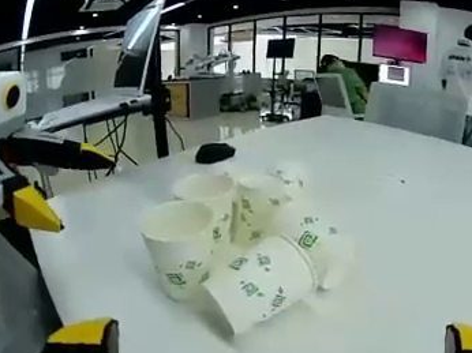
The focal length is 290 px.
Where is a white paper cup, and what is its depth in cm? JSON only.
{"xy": [300, 222], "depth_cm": 30.1}
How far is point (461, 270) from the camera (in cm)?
31.0
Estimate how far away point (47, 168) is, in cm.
25.7
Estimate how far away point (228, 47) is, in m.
5.157
